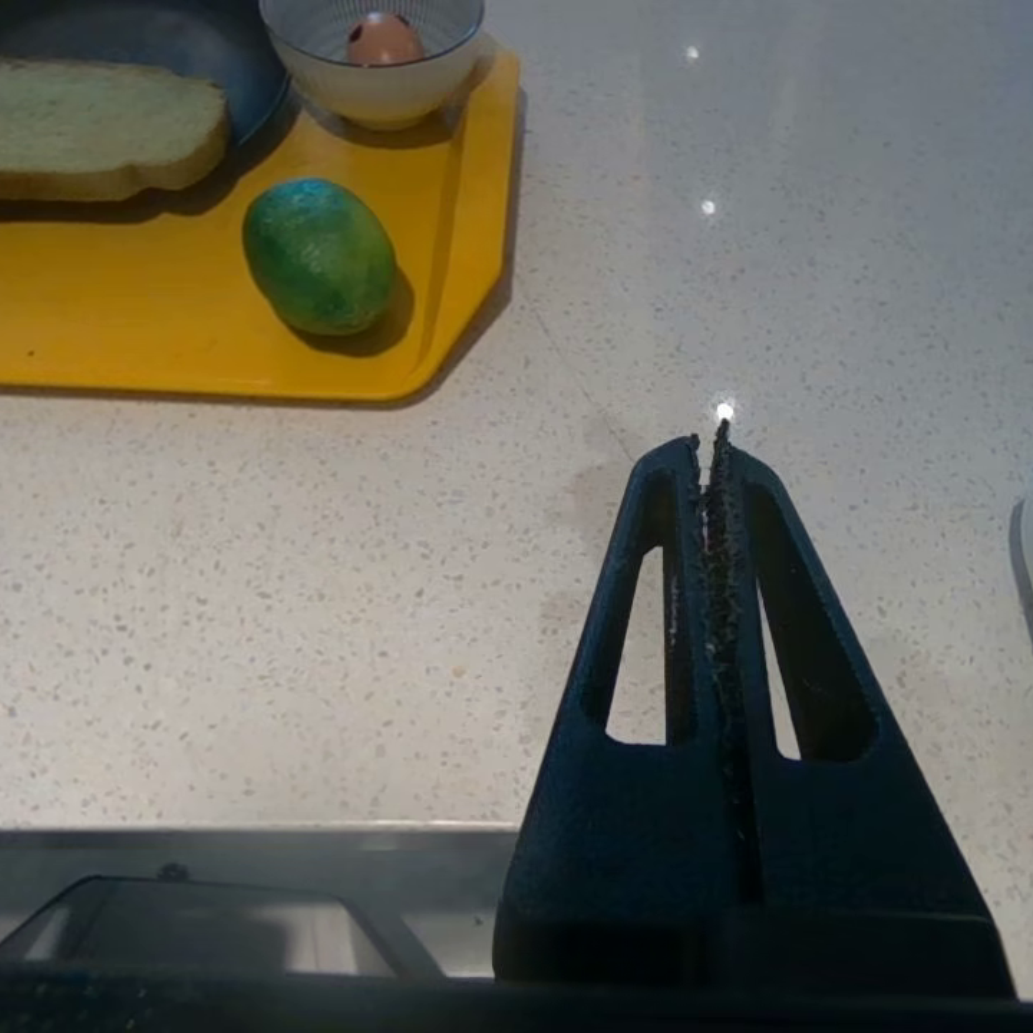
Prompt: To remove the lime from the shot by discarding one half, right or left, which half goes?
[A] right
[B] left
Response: B

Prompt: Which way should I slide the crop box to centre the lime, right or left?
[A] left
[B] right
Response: A

